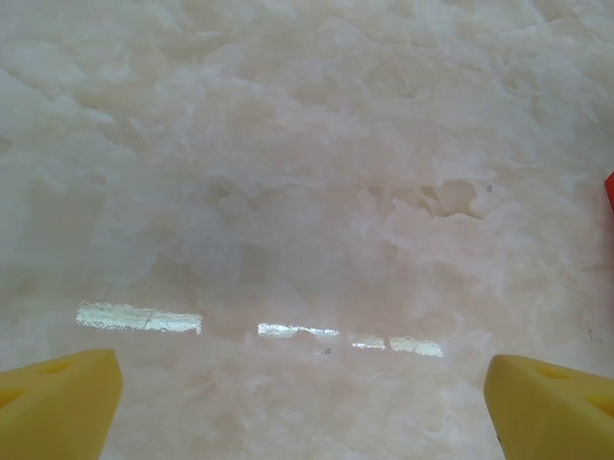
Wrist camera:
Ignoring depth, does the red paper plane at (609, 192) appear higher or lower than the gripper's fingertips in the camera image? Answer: The red paper plane at (609, 192) is higher in the camera image.
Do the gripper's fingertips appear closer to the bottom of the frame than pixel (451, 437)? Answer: No.
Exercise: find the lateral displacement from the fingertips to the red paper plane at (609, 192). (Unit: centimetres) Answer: That's 22.1 centimetres to the right.
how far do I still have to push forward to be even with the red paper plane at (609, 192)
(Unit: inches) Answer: Approximately 7.4 inches.
